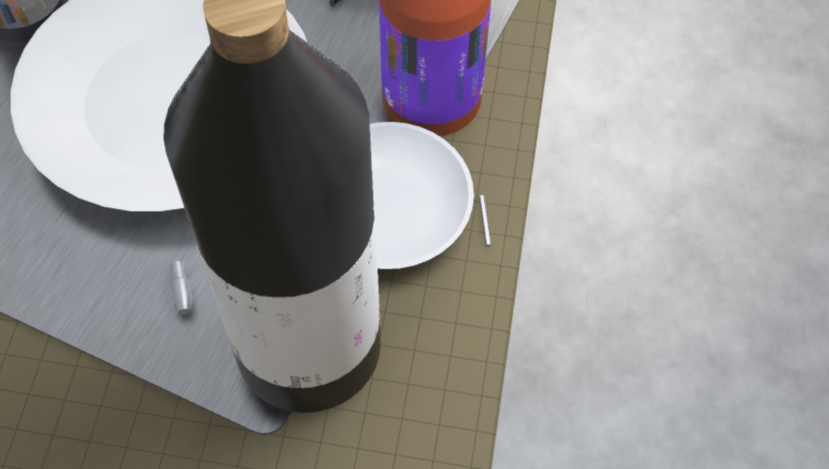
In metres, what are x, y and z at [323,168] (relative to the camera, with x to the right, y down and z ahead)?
(-0.037, -0.027, 0.463)

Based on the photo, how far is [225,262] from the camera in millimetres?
514

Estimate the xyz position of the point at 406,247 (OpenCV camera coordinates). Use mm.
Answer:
(-5, 8, 716)

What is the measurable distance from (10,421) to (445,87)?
33.0cm

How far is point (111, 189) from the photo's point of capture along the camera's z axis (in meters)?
0.722

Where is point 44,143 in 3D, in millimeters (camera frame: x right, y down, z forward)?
(-239, -59, 736)

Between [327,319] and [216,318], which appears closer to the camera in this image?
[327,319]

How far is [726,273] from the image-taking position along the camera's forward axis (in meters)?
1.488

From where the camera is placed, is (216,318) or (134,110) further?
(134,110)

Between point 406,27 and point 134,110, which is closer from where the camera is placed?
point 406,27

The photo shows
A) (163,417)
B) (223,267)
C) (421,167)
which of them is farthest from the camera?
(421,167)

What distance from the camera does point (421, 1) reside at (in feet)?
2.146

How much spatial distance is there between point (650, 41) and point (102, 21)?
105.4 cm

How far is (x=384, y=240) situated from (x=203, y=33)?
0.209 m

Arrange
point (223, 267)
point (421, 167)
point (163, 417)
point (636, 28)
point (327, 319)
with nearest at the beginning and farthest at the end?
1. point (223, 267)
2. point (327, 319)
3. point (163, 417)
4. point (421, 167)
5. point (636, 28)

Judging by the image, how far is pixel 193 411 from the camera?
67.0cm

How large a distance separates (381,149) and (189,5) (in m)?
0.181

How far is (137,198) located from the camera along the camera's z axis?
71.6 centimetres

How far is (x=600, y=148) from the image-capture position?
1.581 m

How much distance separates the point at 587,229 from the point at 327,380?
934mm

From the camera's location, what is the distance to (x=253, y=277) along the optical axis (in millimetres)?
517

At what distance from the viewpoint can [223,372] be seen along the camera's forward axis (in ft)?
2.231

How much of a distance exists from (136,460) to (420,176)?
25.0 cm
